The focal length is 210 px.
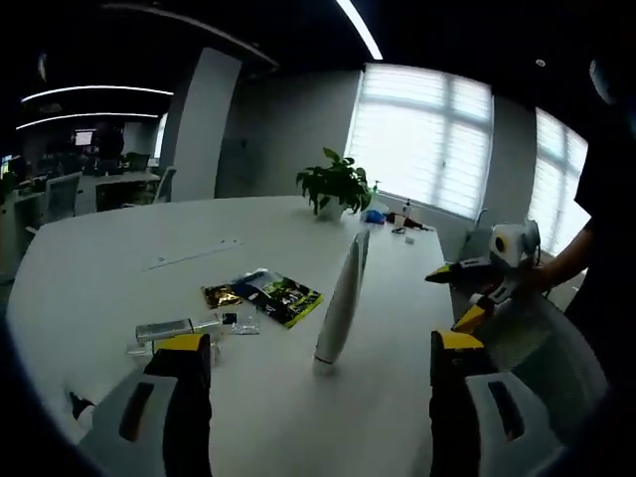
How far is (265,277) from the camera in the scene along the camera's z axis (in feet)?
1.357

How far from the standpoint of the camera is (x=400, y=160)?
225.9cm

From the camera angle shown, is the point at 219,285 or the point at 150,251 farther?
the point at 150,251

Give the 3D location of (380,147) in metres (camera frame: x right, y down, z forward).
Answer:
(0.714, -1.111, 2.346)

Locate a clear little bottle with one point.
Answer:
[167, 331]

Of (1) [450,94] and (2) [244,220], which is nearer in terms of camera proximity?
(2) [244,220]

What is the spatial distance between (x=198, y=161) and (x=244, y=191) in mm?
1068

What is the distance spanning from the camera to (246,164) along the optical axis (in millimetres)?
3294

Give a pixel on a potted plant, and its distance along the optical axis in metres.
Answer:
(335, 184), 0.972 metres

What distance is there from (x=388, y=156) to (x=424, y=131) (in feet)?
1.879

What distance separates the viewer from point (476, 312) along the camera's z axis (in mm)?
208

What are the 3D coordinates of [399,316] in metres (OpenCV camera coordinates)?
(0.155, 0.156, 0.377)

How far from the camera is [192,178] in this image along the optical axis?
2478 millimetres

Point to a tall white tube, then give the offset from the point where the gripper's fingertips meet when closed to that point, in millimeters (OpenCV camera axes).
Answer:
(341, 298), offset (20, 4, 58)

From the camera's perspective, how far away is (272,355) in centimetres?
24.1

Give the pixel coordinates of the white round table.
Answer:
(120, 248)

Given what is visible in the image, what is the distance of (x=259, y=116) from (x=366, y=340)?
3.716 m

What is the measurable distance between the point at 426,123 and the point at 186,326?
2.724 meters

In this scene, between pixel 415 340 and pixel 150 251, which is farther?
pixel 150 251

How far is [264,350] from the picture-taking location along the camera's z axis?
245 millimetres

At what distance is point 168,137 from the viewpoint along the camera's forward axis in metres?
2.151
